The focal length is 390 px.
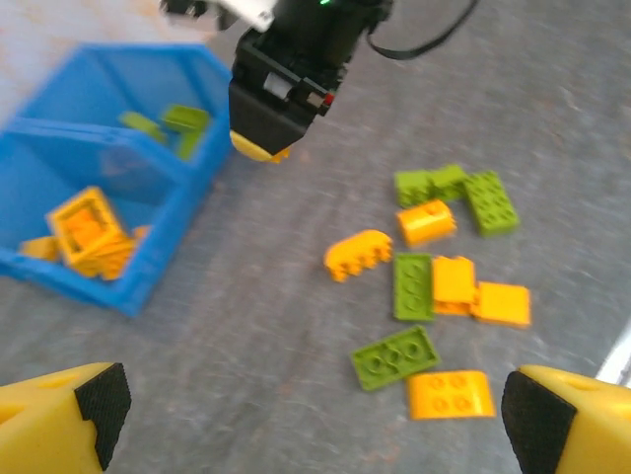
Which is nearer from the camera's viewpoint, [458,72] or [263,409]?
[263,409]

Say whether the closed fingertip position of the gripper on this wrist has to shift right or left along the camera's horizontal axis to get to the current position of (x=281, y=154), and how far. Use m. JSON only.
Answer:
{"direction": "left", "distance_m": 0.024}

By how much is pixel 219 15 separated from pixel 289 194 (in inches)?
8.94

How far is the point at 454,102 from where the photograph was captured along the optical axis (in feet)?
1.553

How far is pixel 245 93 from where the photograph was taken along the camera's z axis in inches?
10.19

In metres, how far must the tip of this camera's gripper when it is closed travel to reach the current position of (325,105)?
0.199

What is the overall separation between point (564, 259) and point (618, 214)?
0.234ft

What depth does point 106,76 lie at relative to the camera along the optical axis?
53.9 cm

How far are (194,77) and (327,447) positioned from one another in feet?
1.447

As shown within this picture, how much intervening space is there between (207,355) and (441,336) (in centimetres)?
21.7

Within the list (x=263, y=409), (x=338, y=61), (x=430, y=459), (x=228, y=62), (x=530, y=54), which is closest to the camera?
(x=338, y=61)

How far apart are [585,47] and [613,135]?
147mm

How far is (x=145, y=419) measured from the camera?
1.155 ft

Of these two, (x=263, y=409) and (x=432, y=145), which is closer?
(x=263, y=409)

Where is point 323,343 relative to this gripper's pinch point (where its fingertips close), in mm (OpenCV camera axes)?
(11, 61, 260)

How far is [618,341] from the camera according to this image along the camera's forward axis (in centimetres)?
30.6

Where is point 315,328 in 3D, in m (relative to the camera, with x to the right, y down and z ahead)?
(0.005, 0.084, 0.363)

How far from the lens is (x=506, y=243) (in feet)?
1.202

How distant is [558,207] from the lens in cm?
37.4

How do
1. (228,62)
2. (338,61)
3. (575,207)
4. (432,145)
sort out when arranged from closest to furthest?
(338,61)
(575,207)
(432,145)
(228,62)

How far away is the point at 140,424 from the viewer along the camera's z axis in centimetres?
35.1

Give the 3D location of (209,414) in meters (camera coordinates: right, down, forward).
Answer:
(-0.090, 0.156, 0.343)

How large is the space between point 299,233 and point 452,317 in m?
0.175

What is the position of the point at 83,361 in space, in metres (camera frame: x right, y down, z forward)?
(-0.234, 0.127, 0.396)

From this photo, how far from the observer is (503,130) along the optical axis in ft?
1.426

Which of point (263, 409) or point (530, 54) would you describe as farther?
point (530, 54)

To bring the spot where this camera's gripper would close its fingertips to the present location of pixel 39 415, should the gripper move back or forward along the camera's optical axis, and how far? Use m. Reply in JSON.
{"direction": "back", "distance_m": 0.028}
